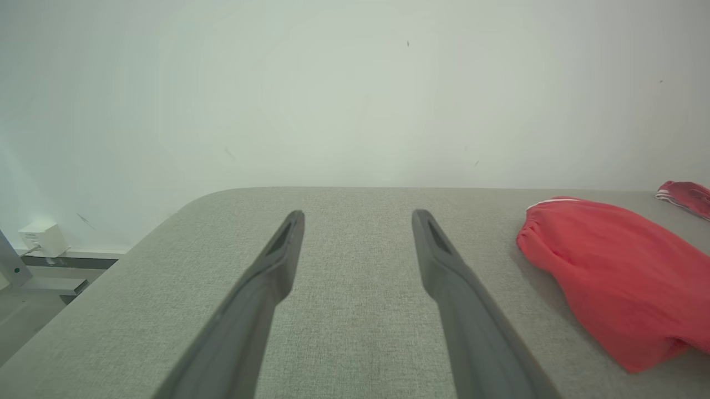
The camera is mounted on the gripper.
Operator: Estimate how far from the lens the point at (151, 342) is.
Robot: Around 22.5 centimetres.
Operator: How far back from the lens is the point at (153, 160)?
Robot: 66.2 centimetres.
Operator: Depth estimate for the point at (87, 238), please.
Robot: The depth is 78.3 centimetres.
